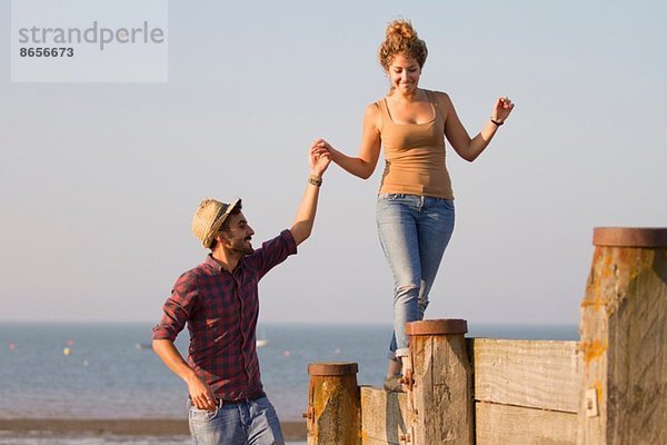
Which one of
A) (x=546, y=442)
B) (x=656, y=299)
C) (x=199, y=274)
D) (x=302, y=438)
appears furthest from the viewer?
(x=302, y=438)

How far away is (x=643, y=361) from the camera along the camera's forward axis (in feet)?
20.6

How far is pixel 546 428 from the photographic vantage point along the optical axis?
26.2 feet

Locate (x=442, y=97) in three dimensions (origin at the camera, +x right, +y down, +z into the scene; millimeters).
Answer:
(712, -813, 11444)

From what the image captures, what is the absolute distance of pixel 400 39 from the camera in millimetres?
10974

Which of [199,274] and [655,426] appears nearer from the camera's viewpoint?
[655,426]

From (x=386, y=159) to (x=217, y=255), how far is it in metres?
1.56

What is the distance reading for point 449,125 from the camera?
11.4m

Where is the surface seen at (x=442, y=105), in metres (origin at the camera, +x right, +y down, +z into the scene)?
(0.71, -0.76, 11.34)

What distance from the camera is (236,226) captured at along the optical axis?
405 inches

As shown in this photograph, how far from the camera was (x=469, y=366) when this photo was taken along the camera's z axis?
895 cm

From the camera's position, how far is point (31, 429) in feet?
172

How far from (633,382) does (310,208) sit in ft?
16.4

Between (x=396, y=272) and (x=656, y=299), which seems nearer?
(x=656, y=299)

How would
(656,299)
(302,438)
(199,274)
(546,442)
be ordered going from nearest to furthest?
(656,299)
(546,442)
(199,274)
(302,438)

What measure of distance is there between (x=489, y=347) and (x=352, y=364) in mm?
3268

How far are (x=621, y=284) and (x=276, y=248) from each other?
464 cm

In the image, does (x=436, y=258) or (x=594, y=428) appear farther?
(x=436, y=258)

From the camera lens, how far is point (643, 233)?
6.21m

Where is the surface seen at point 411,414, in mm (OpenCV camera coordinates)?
(411, 1006, 9238)

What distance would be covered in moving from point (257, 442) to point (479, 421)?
175cm

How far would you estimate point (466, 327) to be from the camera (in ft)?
29.7

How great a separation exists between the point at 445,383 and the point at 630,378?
274 centimetres
